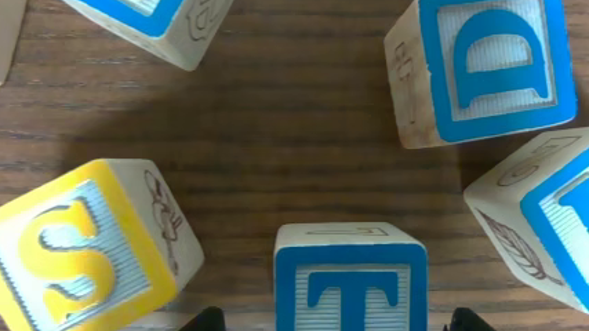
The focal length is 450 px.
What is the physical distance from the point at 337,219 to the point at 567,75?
0.06 meters

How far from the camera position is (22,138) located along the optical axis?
11.5 cm

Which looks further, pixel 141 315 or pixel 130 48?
pixel 130 48

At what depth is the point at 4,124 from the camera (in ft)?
0.38

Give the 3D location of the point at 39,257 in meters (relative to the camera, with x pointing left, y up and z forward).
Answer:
(0.047, -0.017, 0.086)

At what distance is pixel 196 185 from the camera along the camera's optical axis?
0.380ft

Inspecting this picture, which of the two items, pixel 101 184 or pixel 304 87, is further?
pixel 304 87

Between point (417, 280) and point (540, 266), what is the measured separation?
32 mm

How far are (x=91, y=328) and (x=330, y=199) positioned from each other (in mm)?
60

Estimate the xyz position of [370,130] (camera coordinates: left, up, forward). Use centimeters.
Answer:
(-2.0, 0.9, 11.6)

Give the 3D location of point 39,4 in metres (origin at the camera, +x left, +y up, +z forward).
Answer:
(0.062, 0.039, 0.114)

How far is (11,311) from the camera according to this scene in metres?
0.09

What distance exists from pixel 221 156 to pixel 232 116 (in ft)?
0.04

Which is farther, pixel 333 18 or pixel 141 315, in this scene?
pixel 333 18

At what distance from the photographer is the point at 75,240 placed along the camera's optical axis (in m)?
0.09

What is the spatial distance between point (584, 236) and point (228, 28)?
0.10 metres

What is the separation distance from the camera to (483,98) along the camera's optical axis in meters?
0.09

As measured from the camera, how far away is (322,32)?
0.381 feet

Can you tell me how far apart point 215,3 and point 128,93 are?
32mm

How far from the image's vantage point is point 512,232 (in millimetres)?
98

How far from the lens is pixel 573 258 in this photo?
87 mm
